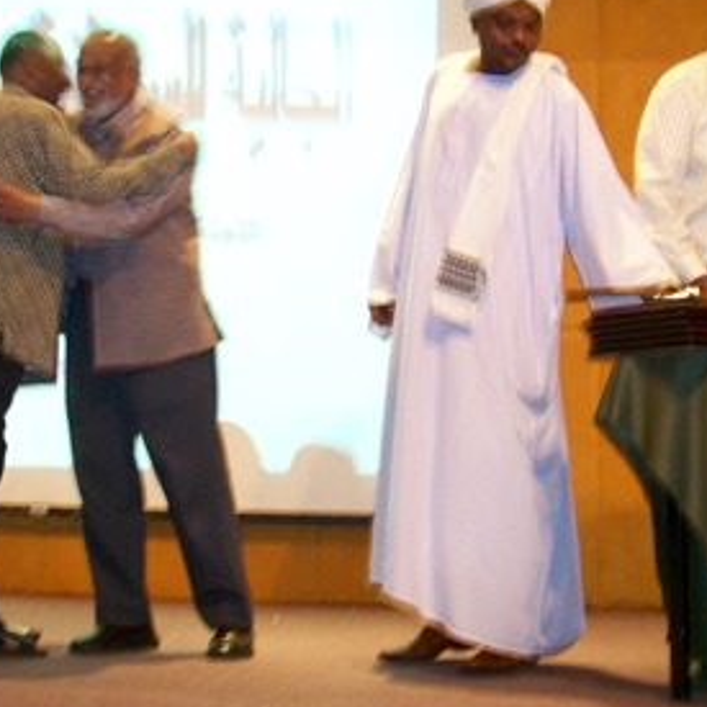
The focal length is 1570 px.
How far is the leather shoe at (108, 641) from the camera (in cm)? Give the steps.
Opposite edges: (69, 644), (158, 638)
Real size across the line of sight ≈ 22.8 cm
Size in the image = √((158 - 69)² + (644 - 638)²) = 89 px
Distance from the camera = focal length · real size / size in the image = 1570 · 22.8 / 89 = 402.2 cm
